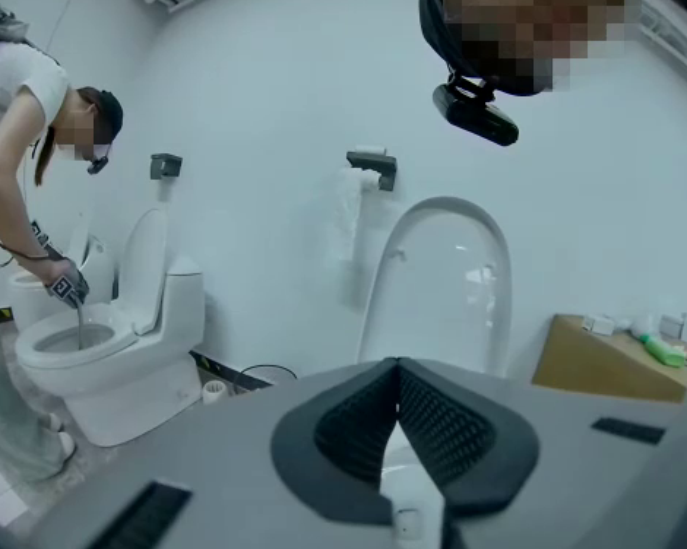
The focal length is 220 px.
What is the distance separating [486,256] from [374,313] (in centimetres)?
33.4

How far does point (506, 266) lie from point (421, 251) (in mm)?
230

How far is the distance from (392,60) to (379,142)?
1.277ft

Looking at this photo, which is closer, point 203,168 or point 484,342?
point 484,342

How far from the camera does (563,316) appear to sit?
581 mm

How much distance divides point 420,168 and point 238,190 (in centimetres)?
76.0

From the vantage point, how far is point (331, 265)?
0.825 meters

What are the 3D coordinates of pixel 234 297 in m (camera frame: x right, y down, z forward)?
(-0.490, 0.106, 0.986)

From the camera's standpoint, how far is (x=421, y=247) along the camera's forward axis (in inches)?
21.13

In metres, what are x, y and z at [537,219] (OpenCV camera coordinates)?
(0.685, -0.186, 0.578)

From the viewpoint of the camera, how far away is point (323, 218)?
808 millimetres

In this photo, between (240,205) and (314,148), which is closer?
(314,148)

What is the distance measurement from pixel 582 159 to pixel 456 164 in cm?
55.6

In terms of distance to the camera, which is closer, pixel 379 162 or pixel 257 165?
pixel 379 162

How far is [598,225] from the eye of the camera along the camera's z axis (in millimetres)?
489

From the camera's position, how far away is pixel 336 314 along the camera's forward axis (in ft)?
2.781

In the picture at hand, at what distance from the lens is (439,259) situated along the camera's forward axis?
1.735ft

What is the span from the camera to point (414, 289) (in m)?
0.543

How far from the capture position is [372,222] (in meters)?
0.761

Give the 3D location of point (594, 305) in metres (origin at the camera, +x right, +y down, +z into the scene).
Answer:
(0.991, 0.167, 0.539)

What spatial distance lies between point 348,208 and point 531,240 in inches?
26.00
